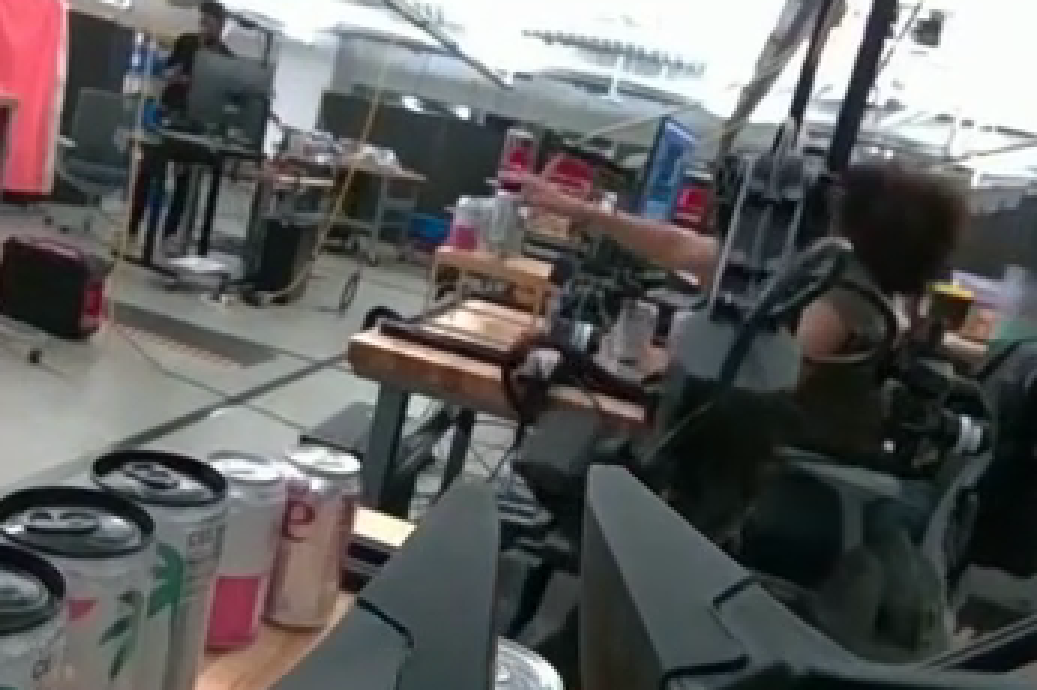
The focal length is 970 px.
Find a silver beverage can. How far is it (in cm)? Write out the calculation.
Pixel: (325, 472)
Endpoints: (302, 629), (327, 448)
Span in the image = √((327 - 302)² + (629 - 448)²) = 183 px
Actual span ≈ 13.3 cm
Depth = focal length · actual span / span in the image = 970 · 13.3 / 183 = 70.5 cm
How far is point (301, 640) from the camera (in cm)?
69.7
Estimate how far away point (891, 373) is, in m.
1.840
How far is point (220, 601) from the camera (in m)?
0.647
